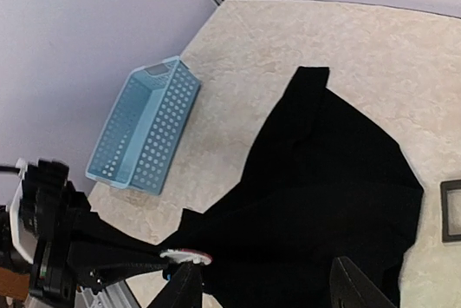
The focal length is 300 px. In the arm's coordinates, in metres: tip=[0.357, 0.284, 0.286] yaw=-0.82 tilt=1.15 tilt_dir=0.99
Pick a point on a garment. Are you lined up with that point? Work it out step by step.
Garment: at (329, 189)
Going straight down, the gripper lands at: (371, 292)
Offset right in the picture ≈ -0.029 m
Offset up in the picture ≈ 0.134 m
Picture right, in the arm's axes = (cos(yaw), sin(yaw)) = (cos(-0.82), sin(-0.82)) = (0.682, -0.731)
Picture up, in the arm's axes = (-sin(yaw), cos(yaw)) = (0.731, 0.682)
Move = offset right × picture right + offset up × picture up = -0.029 × (0.682, -0.731) + 0.134 × (0.731, 0.682) = (0.078, 0.113) m
Target = tip + move = (0.357, 0.284) + (0.078, 0.113) = (0.435, 0.397) m
Distance to move = √(0.078² + 0.113²) = 0.137 m
Lined up (within 0.02 m)? 0.137 ≥ 0.02, so no
